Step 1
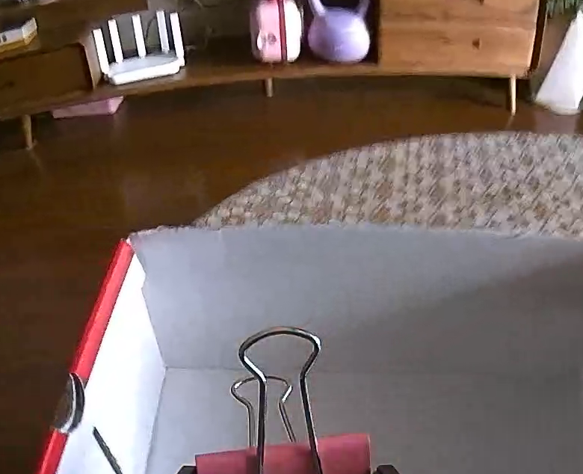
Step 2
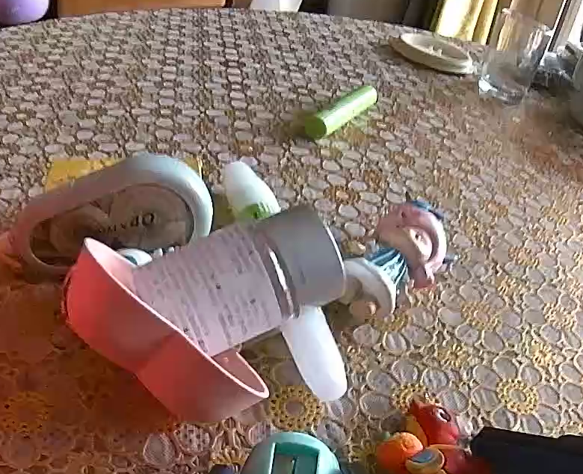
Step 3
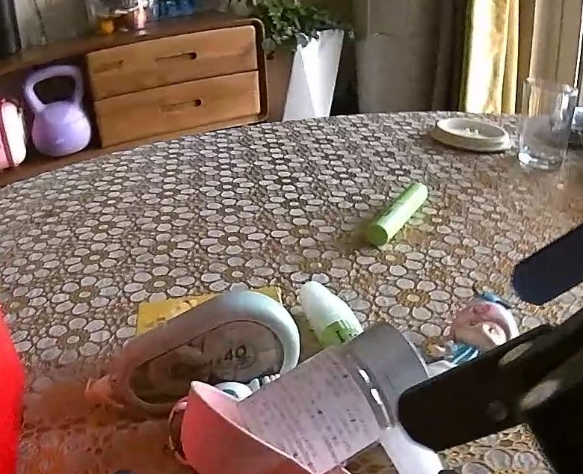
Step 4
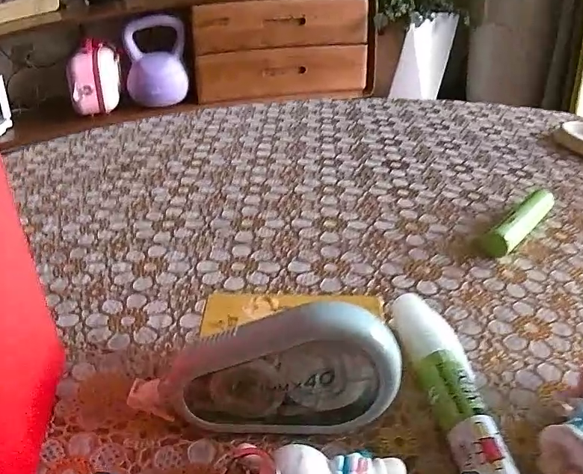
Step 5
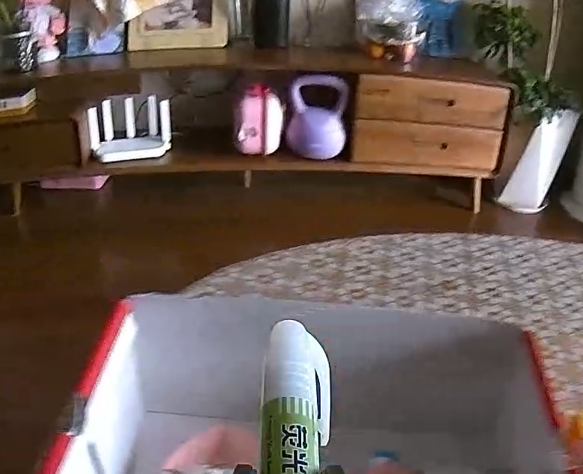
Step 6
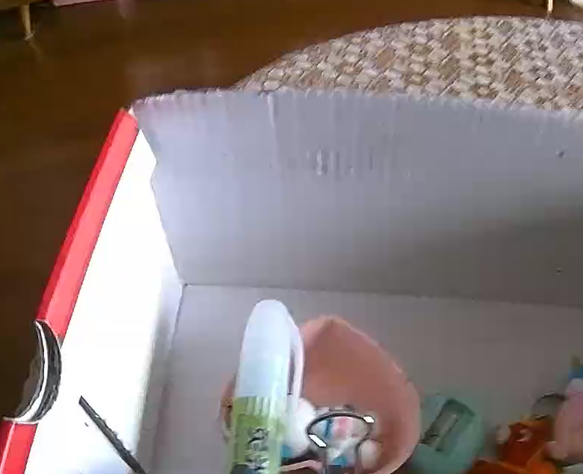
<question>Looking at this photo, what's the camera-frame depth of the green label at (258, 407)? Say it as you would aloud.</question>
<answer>seventeen centimetres</answer>
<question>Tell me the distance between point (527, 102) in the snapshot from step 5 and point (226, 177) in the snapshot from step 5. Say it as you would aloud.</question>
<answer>one hundred eight centimetres</answer>
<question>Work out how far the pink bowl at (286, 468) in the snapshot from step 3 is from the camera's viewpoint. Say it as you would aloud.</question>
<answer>sixteen centimetres</answer>
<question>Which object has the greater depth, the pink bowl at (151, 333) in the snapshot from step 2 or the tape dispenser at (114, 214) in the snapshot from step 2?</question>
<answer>the tape dispenser</answer>
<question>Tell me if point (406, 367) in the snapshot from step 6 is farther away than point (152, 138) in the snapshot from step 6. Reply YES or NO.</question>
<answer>YES</answer>
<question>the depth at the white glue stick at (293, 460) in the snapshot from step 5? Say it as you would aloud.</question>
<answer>fifteen centimetres</answer>
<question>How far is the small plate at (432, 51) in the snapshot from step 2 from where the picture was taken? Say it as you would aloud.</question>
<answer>fifty-two centimetres</answer>
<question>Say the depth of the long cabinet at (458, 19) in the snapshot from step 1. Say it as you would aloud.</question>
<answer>one hundred fifty-two centimetres</answer>
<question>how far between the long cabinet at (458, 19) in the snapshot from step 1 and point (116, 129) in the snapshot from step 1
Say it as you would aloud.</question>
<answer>one hundred eleven centimetres</answer>
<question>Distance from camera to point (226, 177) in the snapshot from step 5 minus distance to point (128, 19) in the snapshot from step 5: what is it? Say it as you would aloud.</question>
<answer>thirty-six centimetres</answer>
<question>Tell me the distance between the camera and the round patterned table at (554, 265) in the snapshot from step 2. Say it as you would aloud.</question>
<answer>thirty centimetres</answer>
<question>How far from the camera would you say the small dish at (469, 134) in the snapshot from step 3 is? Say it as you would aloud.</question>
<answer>fifty-six centimetres</answer>
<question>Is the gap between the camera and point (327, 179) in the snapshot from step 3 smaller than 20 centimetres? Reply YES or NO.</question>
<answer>NO</answer>
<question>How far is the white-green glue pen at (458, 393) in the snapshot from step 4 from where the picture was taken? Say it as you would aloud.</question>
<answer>nineteen centimetres</answer>
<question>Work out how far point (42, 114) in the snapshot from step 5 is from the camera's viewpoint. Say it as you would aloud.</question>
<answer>one hundred sixty-two centimetres</answer>
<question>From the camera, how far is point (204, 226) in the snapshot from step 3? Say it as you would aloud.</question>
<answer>forty centimetres</answer>
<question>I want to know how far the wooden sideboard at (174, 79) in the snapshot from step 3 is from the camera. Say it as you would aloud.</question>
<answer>one hundred fifty-eight centimetres</answer>
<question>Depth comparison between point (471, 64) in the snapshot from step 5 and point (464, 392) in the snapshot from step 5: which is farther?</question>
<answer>point (471, 64) in the snapshot from step 5</answer>
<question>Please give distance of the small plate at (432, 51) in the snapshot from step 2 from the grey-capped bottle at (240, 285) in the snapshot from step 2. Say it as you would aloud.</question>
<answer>forty-three centimetres</answer>
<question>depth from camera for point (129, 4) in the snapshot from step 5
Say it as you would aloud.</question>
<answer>one hundred sixty-four centimetres</answer>
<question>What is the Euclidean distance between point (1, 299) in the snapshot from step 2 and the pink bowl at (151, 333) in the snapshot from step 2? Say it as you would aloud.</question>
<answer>ten centimetres</answer>
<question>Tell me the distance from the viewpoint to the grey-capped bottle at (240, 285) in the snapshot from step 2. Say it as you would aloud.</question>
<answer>eighteen centimetres</answer>
